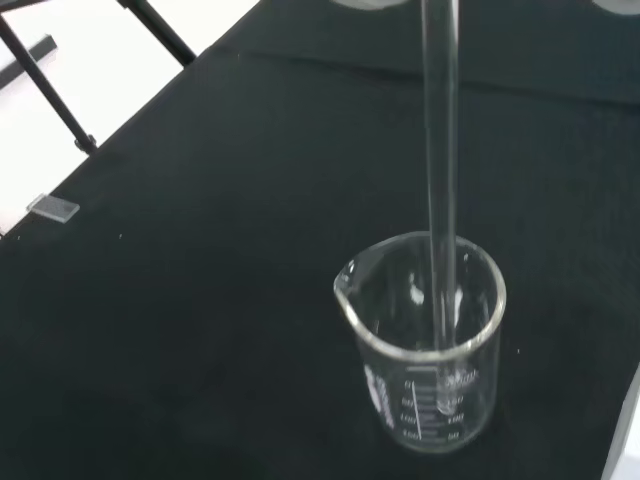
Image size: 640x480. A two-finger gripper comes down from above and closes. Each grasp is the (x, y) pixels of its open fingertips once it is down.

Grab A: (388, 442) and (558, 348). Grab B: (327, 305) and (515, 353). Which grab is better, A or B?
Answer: B

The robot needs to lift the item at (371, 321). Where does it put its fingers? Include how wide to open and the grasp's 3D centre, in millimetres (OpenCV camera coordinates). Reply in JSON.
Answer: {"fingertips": [[324, 332], [524, 318]], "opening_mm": 90, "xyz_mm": [45, 39, 278]}

